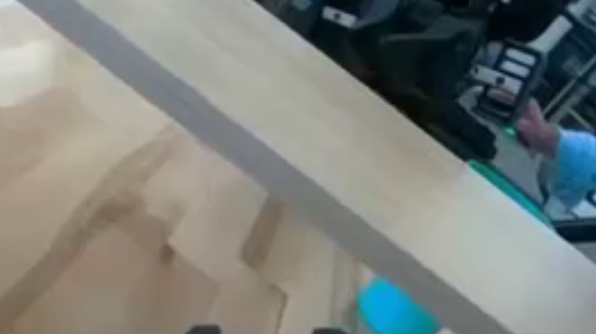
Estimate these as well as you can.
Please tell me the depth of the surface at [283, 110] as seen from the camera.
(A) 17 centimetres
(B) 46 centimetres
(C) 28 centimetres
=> C
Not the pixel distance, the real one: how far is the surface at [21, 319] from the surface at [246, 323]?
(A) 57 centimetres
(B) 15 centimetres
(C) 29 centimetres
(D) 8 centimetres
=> B
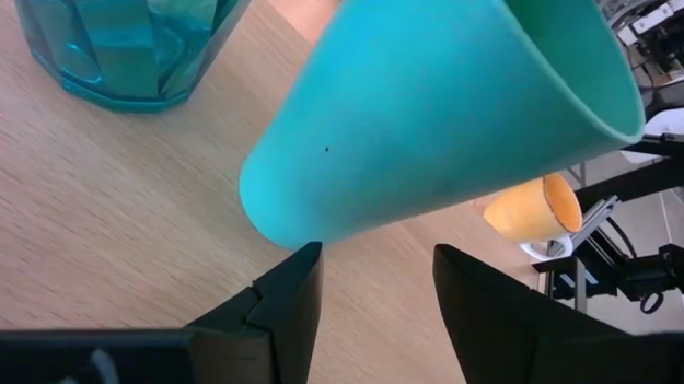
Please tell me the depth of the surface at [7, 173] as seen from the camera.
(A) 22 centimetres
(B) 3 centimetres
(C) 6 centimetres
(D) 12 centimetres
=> D
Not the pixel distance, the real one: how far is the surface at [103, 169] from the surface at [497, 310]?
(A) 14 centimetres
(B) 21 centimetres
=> A
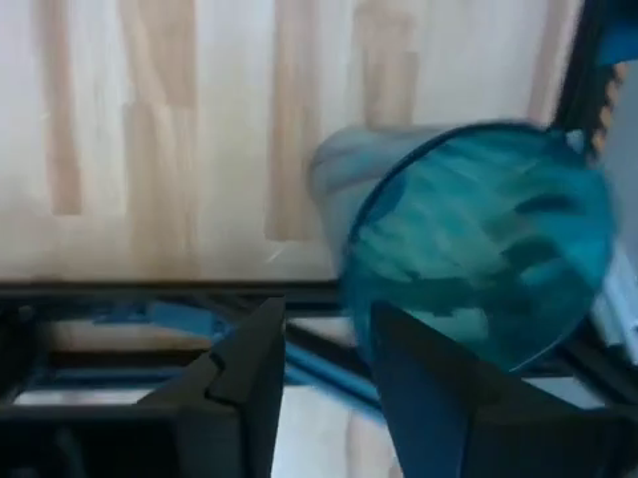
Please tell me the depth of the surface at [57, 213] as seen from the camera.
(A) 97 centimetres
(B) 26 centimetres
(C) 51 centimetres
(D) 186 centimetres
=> B
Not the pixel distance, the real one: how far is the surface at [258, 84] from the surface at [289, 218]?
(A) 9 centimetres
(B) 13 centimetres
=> A
